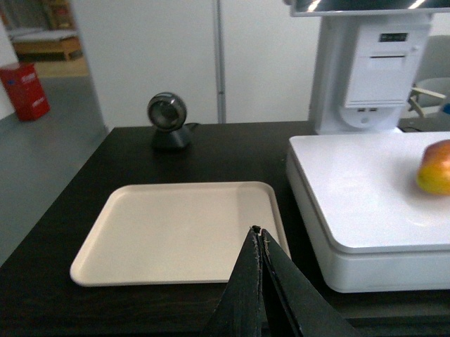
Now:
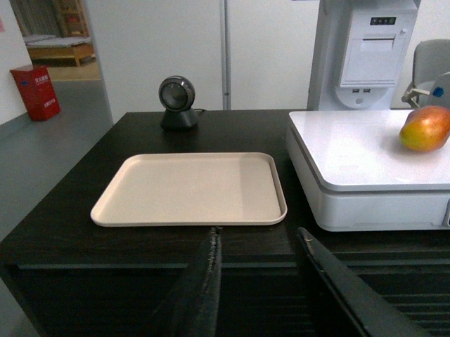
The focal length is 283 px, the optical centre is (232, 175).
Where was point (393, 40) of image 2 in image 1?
[403, 57]
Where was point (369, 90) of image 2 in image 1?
[376, 109]
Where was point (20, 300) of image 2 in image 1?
out of view
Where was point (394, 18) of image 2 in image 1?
[405, 34]
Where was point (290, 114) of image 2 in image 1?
[291, 139]
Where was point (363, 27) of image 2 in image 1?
[371, 44]
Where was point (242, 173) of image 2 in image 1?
[239, 209]
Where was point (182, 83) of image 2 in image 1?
[172, 102]
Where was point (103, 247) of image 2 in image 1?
[85, 314]
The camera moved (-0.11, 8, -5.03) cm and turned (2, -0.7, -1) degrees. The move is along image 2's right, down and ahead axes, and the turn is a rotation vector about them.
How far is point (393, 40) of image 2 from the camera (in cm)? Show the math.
In image 1: (403, 57)
Lens distortion: small
With the camera's turn undone = (403, 57) rotated by (-2, 0.7, 1) degrees = (407, 71)
Parallax in y = 71 − 40 = 31 px
Pixels from centre = 71 − 175 = -104 px
Depth = (focal length × move down − pixels from centre × move ahead) ÷ parallax = (283 × 8 − (-104) × (-5.03)) ÷ 31 = (2264 − 523.12) ÷ 31 = 1740.88 ÷ 31 = 56.2 cm
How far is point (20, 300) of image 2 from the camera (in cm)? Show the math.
In image 1: out of view, so can't triangulate
Estimated depth ≈ 42.4 cm
